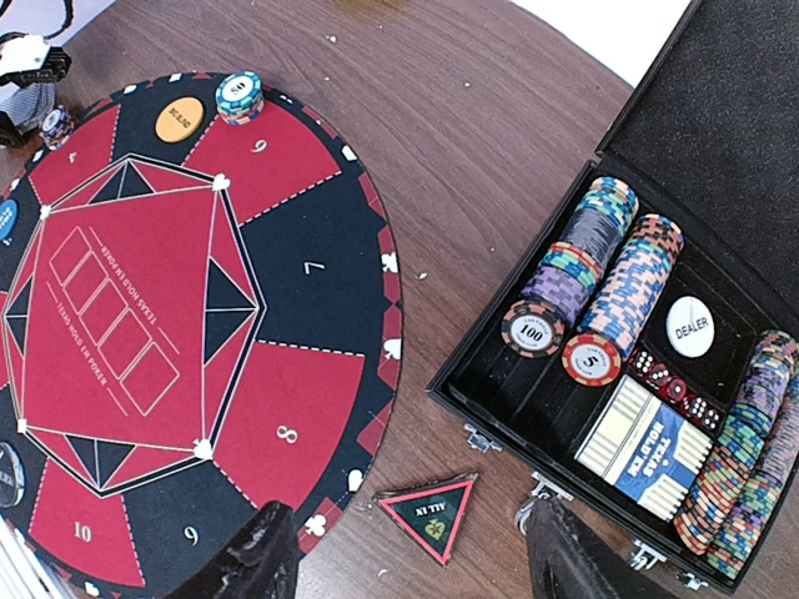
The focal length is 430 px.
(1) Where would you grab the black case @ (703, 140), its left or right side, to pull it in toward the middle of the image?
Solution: left
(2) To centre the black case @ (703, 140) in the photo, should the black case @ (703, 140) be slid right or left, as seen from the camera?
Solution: left
